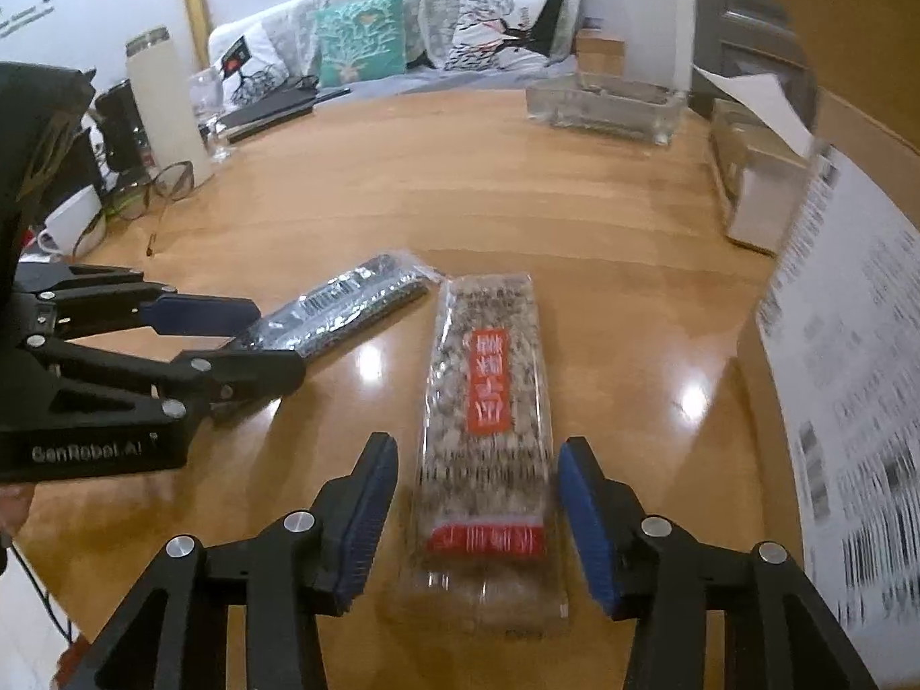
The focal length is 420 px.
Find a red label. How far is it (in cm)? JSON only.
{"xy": [490, 428], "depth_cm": 12.6}
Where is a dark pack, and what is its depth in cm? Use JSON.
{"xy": [346, 307], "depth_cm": 18.3}
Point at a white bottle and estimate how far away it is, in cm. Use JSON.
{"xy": [164, 98], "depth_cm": 30.5}
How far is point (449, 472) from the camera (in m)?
0.118
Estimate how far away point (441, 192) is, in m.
0.278
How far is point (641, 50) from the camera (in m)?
1.272
